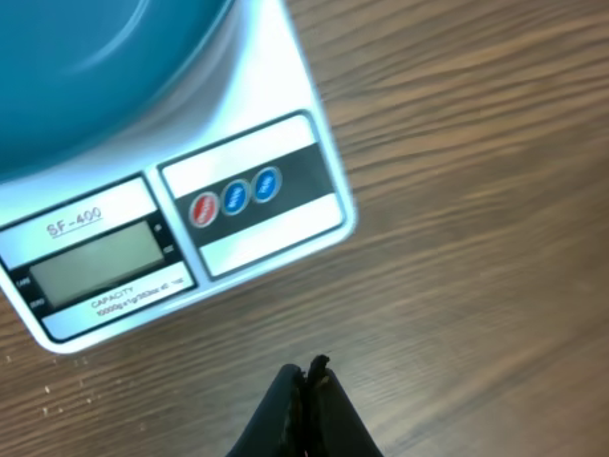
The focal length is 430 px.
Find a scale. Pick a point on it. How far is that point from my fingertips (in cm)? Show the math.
Where the fingertips would meet: pixel (308, 387), depth ≈ 9.5 cm
Scale: pixel (122, 234), depth ≈ 18.0 cm
Ahead = object depth - fingertip depth = 18.0 - 9.5 = 8.5 cm
Right of the fingertips ≈ -7.9 cm
Down from the fingertips ≈ -3.4 cm
Distance = √(ahead² + right² + down²) = √(8.5² + (-7.9)² + (-3.4)²) = 12.1 cm
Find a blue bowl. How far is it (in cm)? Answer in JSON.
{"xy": [25, 73], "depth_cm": 15.0}
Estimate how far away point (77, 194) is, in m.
0.17
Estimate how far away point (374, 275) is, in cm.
22.1
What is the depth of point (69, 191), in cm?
17.2
